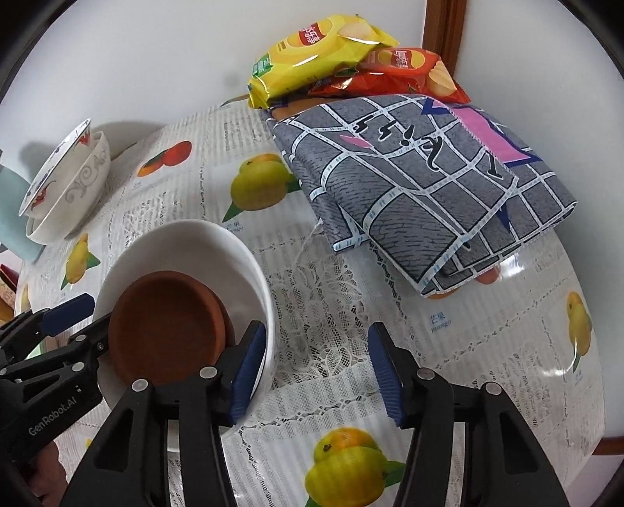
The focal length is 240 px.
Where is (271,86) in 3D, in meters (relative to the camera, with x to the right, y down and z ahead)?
(-0.052, -0.206, 0.216)

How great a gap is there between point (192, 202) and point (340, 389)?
0.656 feet

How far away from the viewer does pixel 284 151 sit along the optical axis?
0.20 m

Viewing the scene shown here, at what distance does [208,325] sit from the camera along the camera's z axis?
11.4 cm

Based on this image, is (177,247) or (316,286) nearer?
(177,247)

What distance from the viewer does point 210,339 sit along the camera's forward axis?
11.2 cm

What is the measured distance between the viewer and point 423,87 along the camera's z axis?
0.671 feet

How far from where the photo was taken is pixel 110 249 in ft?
0.61

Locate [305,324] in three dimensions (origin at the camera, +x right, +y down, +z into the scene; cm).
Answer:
(-0.8, 3.8, 15.1)

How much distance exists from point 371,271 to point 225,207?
0.442 feet

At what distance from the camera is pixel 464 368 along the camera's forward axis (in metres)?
0.13

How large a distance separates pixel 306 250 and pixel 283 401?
10.5 centimetres

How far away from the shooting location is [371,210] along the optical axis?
4.71 inches

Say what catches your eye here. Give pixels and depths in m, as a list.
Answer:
- folded grey checked cloth [421, 187]: 0.151 m
- white bowl [194, 245]: 0.126 m

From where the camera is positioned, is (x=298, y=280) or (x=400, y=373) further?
(x=298, y=280)

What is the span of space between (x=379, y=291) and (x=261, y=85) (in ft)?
0.84

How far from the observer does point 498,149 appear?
0.17 m

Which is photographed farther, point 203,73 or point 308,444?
point 203,73
